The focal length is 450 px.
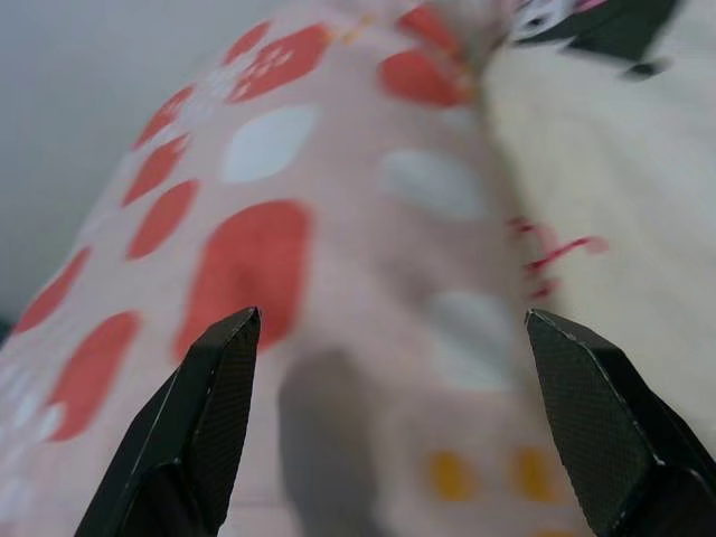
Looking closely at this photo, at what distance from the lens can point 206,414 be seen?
7.5 centimetres

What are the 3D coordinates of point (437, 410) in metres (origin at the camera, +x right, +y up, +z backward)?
(0.022, -0.040, -0.127)

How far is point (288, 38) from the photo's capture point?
30.5 cm

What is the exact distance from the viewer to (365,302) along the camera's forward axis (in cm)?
14.5

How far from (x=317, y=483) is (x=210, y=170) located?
16.3cm

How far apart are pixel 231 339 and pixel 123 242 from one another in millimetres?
184

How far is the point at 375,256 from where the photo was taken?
0.155m

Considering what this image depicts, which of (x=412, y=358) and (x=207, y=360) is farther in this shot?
(x=412, y=358)

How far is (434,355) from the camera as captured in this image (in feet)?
0.449

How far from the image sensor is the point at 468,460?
0.120 m

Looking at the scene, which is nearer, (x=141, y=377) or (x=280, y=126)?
(x=141, y=377)

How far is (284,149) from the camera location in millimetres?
205

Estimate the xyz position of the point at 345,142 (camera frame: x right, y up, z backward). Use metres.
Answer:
(-0.005, 0.055, -0.204)

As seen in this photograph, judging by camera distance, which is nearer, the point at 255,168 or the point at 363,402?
the point at 363,402

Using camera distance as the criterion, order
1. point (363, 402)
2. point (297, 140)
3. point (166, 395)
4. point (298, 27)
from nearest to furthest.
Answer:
point (166, 395) → point (363, 402) → point (297, 140) → point (298, 27)

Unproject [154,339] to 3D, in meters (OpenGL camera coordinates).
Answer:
(-0.071, -0.026, -0.160)

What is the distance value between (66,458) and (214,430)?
108 millimetres

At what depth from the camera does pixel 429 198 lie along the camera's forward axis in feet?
0.609

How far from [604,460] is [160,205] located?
0.227m

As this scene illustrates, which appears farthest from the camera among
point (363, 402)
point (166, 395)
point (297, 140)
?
point (297, 140)

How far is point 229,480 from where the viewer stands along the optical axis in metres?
0.086

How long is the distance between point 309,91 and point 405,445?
0.615 ft
